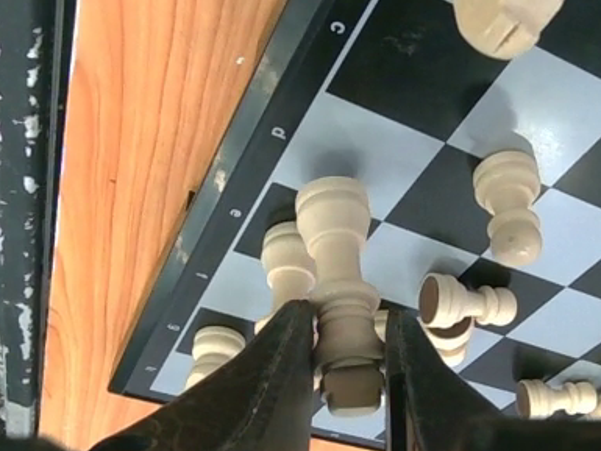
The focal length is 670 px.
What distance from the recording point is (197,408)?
87 mm

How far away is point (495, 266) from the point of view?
0.190m

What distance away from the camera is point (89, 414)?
0.323m

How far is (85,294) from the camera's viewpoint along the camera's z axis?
0.809 feet

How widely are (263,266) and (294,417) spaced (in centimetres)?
10.0

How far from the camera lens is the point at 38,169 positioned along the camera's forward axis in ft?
0.663

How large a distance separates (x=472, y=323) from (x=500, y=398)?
7.4cm

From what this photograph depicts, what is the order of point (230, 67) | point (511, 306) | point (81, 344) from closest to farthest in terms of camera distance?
point (230, 67)
point (511, 306)
point (81, 344)

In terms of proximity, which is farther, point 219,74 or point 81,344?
point 81,344

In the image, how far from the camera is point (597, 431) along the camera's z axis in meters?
0.032

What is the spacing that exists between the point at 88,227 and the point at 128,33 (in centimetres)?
7.6

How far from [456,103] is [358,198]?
0.032 meters

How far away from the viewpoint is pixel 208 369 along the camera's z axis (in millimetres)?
223

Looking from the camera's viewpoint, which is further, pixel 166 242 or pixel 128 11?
pixel 166 242

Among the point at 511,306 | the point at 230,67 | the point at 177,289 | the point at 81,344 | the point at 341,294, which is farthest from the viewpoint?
the point at 81,344

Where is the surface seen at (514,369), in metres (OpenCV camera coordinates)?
(0.077, 0.052, 0.233)

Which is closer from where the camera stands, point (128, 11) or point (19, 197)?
point (128, 11)

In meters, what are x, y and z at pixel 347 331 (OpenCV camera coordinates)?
(0.010, 0.021, 0.135)

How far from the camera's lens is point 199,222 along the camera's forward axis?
189 mm

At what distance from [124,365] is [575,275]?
0.162m

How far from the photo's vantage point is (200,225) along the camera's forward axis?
19.0 centimetres

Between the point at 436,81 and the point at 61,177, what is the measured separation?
0.379ft

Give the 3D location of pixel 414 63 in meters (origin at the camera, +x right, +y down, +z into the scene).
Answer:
(0.025, -0.035, 0.142)
